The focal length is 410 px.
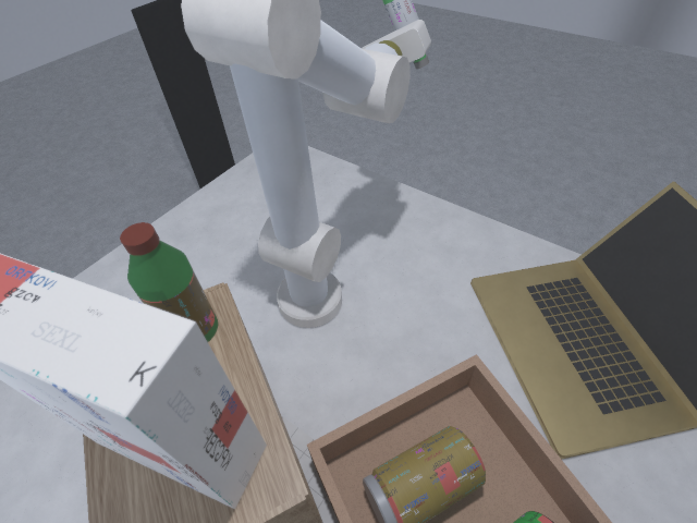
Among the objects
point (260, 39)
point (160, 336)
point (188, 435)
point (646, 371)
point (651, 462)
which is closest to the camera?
point (160, 336)

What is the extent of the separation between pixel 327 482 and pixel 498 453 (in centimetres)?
27.2

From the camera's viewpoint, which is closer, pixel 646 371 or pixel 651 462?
pixel 651 462

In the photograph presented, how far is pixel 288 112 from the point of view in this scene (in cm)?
49.0

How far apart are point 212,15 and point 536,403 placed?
70.2cm

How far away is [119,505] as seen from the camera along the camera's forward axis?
374mm

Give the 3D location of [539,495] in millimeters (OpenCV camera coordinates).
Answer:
(276, 338, 596)

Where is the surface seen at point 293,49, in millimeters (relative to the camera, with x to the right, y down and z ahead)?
(-57, -220, 428)

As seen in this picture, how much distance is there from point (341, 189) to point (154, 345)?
2.897 feet

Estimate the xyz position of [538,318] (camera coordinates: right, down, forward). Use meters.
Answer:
(0.360, 0.108, 0.781)

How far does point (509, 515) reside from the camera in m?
0.581

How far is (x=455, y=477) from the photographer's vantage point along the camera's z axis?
542 mm

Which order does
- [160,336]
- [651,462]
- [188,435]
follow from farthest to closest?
[651,462]
[188,435]
[160,336]

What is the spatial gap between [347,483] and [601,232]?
2.093 meters

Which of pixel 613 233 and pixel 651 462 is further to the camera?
pixel 613 233

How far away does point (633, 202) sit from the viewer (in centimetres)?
230.4

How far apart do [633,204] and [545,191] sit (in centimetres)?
46.3

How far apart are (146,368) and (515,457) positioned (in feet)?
1.971

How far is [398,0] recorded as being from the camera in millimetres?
765

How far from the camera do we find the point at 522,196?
93.18 inches

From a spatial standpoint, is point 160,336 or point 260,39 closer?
point 160,336

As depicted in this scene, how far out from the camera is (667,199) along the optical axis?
0.748 meters

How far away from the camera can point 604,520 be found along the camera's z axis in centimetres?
51.3
